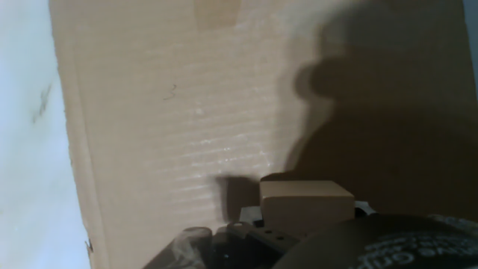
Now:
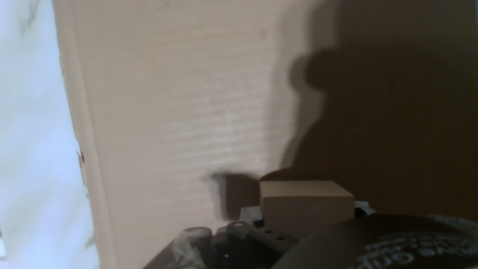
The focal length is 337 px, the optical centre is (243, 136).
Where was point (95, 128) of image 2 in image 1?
[103, 216]
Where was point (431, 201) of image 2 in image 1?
out of view
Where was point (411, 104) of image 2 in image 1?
[415, 190]
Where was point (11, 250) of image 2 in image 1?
out of view
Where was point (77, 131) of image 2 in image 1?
[85, 220]
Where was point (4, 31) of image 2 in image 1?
[14, 122]
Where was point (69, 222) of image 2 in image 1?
out of view
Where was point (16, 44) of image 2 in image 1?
[27, 135]
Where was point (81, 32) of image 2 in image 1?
[90, 124]
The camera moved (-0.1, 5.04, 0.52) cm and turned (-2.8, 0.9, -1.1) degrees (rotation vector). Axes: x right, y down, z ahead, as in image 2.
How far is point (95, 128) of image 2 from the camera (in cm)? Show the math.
Same point in image 1: (103, 216)
Lens distortion: small
Without the rotation = (103, 216) rotated by (2.8, -0.9, 1.1) degrees = (97, 197)
Parallax in y = 197 − 128 = 69 px
Pixels from centre = 197 − 136 = 61 px
Depth = (focal length × move down − pixels from centre × move ahead) ÷ parallax = (337 × 5.04 − 61 × 0.52) ÷ 69 = (1698.48 − 31.72) ÷ 69 = 1666.76 ÷ 69 = 24.2 cm
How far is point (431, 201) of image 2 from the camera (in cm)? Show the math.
Same point in image 1: out of view, so can't triangulate
Estimated depth ≈ 24.1 cm
